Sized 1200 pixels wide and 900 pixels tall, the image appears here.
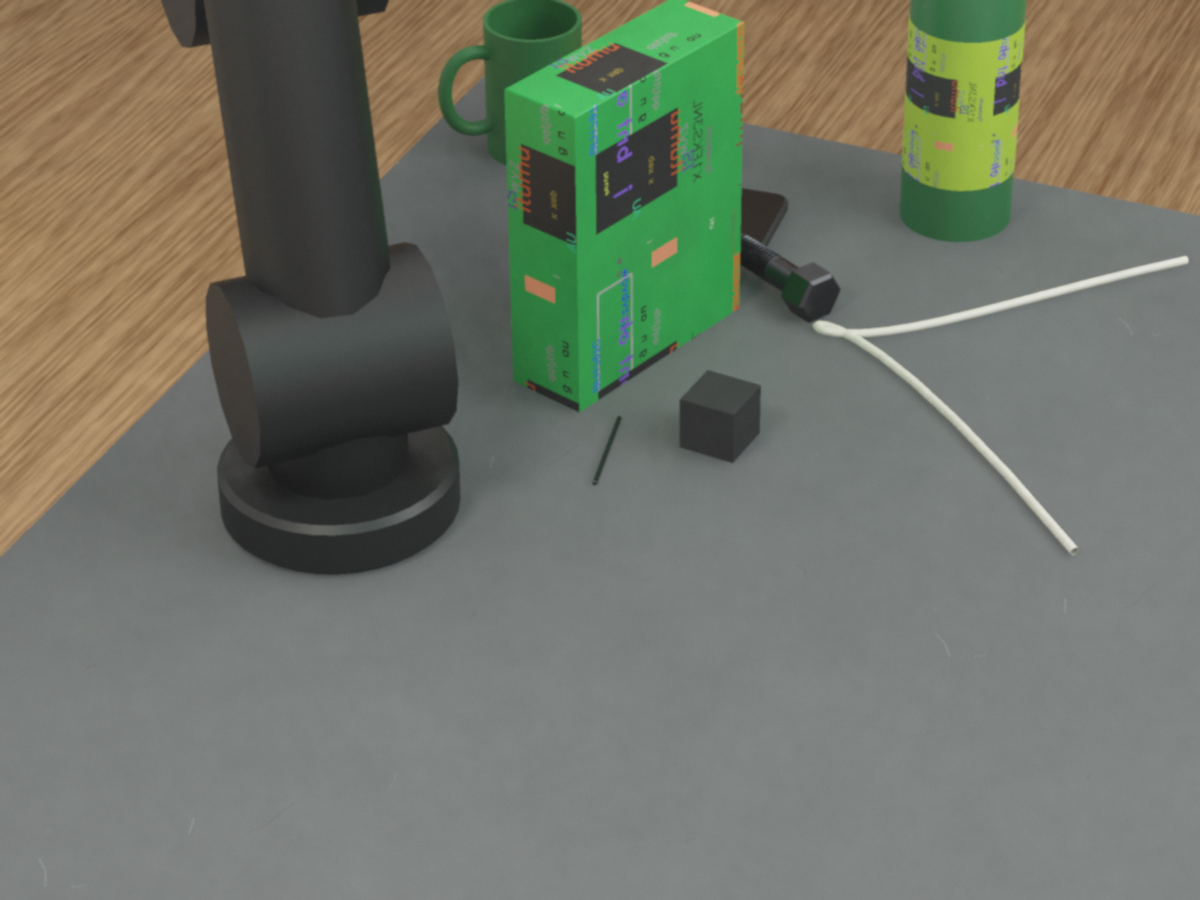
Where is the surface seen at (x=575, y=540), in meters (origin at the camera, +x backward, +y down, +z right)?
(-1.854, 0.053, -0.014)

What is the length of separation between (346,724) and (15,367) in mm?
1924

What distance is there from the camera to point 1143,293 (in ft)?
6.803

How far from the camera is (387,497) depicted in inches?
72.10

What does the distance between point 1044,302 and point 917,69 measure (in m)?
0.175

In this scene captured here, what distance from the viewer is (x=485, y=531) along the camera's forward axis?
1.862 metres

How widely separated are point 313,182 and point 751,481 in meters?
0.339

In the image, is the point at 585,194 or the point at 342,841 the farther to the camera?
the point at 585,194

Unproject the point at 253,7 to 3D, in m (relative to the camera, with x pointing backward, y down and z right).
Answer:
(-1.709, -0.240, -0.188)

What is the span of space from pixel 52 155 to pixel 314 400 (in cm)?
227.2

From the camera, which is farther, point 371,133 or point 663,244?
point 663,244

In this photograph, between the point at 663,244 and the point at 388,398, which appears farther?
the point at 663,244

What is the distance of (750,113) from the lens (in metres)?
4.026

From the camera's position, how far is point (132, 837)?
64.67 inches

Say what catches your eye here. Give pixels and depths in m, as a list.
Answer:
- box (624,200): 1.916 m

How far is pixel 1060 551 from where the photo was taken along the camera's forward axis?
184.0 centimetres

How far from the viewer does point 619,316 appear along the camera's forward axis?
77.09 inches

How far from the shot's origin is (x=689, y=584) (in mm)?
1818
